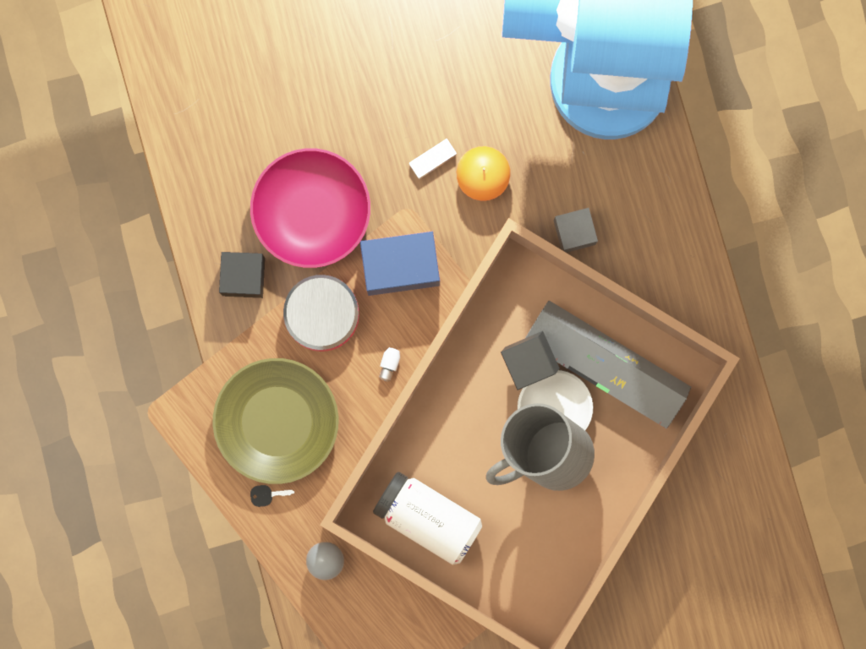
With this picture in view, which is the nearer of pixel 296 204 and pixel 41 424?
pixel 296 204

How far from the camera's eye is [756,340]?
3.717m

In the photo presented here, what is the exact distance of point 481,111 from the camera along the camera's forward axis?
279.6 cm

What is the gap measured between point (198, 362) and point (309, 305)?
100.0 cm

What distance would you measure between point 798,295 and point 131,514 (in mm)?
1071

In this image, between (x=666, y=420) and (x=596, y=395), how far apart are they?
0.090 meters

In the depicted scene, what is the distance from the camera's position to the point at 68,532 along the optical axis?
3.694 meters

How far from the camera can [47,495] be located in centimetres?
369.9

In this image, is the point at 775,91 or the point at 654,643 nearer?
the point at 654,643

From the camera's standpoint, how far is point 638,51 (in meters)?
2.445

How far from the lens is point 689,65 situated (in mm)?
3752

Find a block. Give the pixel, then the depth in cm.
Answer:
(400, 263), 272.2 cm

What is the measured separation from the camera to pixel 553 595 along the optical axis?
2748 mm

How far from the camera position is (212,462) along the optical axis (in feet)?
9.067

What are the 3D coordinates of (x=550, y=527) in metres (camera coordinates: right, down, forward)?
(0.133, 0.230, 2.755)

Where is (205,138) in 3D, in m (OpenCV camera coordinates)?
(-0.262, -0.214, 2.794)

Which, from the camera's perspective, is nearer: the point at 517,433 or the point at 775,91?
the point at 517,433

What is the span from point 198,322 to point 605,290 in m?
0.466
